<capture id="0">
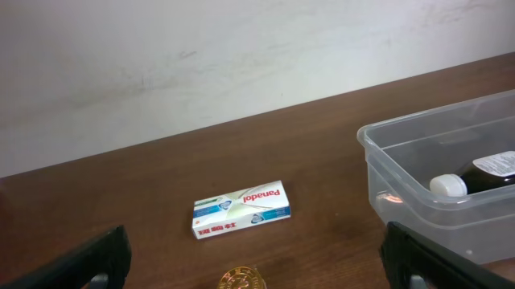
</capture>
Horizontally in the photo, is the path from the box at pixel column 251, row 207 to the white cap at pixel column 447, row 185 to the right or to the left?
right

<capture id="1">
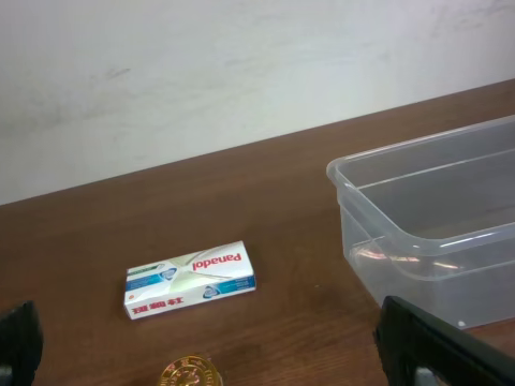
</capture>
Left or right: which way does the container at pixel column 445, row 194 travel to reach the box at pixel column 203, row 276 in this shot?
left

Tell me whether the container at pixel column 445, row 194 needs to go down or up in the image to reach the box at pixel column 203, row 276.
down

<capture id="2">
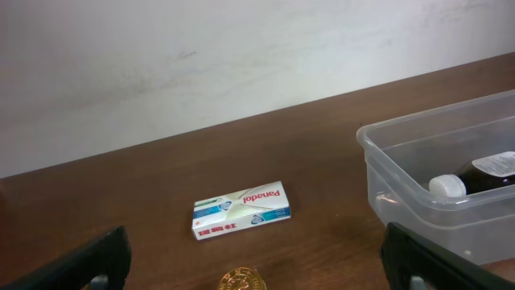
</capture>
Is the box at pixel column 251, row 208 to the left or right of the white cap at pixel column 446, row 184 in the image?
left

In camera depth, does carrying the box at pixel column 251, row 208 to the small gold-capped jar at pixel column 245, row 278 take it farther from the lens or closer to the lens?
closer

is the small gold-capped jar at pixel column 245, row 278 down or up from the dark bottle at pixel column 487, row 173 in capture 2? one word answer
down

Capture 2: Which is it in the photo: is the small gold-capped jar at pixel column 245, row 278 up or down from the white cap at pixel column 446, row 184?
down

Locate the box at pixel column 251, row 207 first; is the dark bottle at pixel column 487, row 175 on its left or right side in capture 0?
right

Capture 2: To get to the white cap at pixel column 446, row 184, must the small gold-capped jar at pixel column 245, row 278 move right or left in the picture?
right

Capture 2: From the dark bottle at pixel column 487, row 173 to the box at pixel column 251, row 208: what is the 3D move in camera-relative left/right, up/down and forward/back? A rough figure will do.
256 millimetres left, 48 millimetres down, 47 millimetres forward

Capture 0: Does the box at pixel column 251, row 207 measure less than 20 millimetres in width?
no

